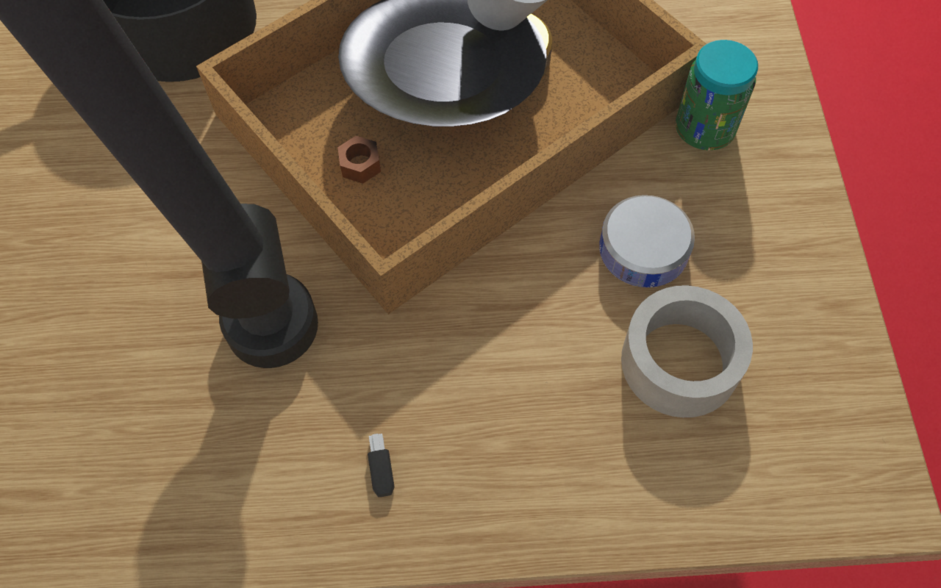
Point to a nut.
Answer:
[356, 150]

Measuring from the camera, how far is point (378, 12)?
3.191 feet

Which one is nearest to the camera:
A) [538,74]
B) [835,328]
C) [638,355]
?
[638,355]

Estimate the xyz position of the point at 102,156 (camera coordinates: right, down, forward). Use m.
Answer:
(-0.374, -0.139, 0.957)

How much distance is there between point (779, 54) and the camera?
39.74 inches

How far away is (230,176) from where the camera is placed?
0.944 meters

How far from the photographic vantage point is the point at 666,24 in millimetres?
934

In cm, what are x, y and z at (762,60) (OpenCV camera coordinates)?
(31.2, -24.9, 100.6)

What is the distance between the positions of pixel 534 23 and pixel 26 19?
1.989ft

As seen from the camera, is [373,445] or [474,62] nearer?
[373,445]

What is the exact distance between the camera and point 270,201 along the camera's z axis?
0.930 meters

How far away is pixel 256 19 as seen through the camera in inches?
40.92

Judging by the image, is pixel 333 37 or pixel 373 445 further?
pixel 333 37

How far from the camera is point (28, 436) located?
820 mm

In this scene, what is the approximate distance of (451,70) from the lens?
93.8 centimetres

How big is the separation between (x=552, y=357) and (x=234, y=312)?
0.283 metres

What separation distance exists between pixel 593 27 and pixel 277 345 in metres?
0.496

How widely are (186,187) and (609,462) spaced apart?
1.366ft
